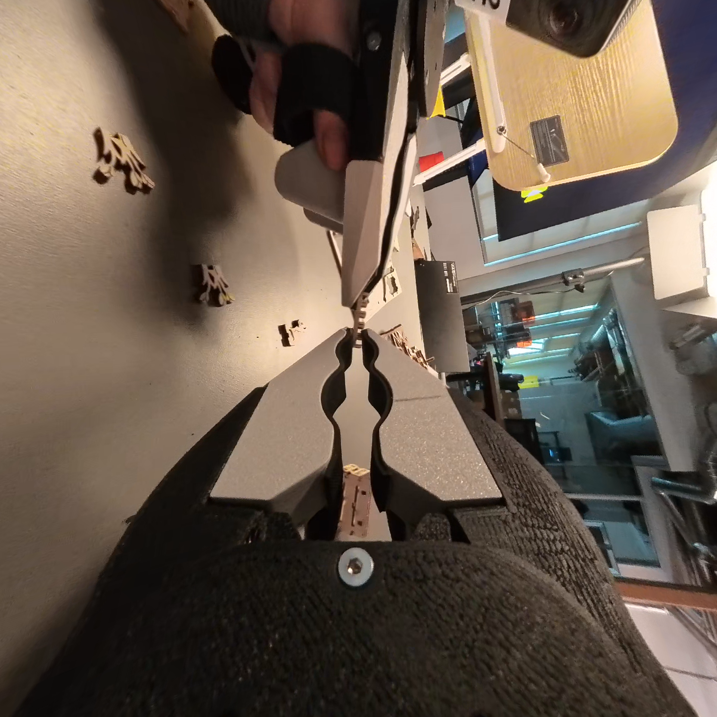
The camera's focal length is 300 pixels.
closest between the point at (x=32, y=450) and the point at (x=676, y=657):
the point at (x=32, y=450)
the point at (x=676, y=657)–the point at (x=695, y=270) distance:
279 inches
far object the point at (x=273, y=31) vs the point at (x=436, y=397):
the point at (x=273, y=31)
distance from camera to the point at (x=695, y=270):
23 inches
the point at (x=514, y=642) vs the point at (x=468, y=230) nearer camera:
the point at (x=514, y=642)
